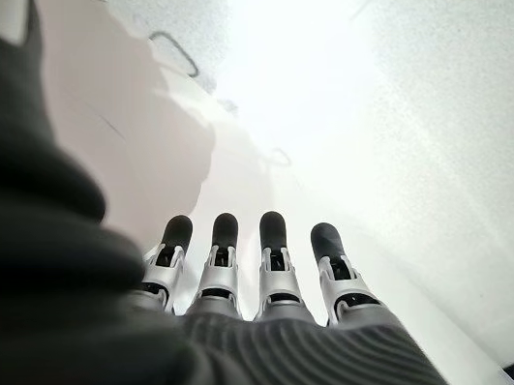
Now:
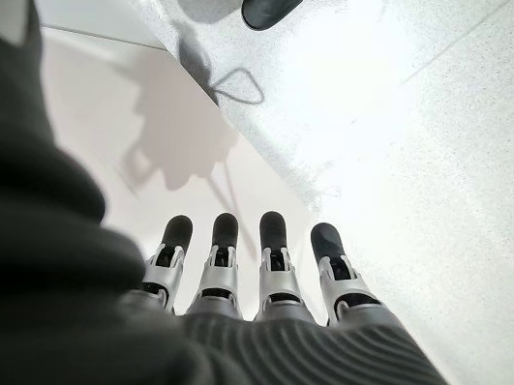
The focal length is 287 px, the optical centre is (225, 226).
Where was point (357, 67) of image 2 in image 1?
[306, 7]
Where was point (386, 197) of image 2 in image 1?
[345, 138]
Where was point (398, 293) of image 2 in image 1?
[363, 227]
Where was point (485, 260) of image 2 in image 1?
[435, 185]
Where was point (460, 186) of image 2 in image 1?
[409, 118]
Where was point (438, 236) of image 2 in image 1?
[393, 168]
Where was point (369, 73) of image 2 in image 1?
[318, 12]
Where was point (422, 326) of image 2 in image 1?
[386, 253]
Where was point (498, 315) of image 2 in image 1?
[450, 233]
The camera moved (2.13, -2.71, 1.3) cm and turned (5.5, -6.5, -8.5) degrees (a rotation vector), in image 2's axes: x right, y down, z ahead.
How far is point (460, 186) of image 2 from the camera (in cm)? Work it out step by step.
Match in image 1: (409, 118)
Lens distortion: small
With the camera's turn undone = (409, 118) rotated by (-5.5, 6.5, 8.5) degrees = (466, 173)
Shift in y = 173 - 186 = -13 px
Pixels from centre = 173 - 226 = -53 px
Depth = (focal length × move down - pixels from centre × move ahead) / shift = (287 × (-2.71) - (-53) × 1.3) / (-13) = (-777.77 - (-68.9)) / (-13) = -708.87 / (-13) = 54.5 cm
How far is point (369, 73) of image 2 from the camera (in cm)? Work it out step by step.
Match in image 1: (318, 12)
Lens distortion: small
With the camera's turn undone = (318, 12) rotated by (-5.5, 6.5, 8.5) degrees = (377, 61)
Shift in y = 61 - 73 = -12 px
Pixels from centre = 61 - 226 = -165 px
Depth = (focal length × move down - pixels from centre × move ahead) / shift = (287 × (-2.71) - (-165) × 1.3) / (-12) = (-777.77 - (-214.5)) / (-12) = -563.27 / (-12) = 46.9 cm
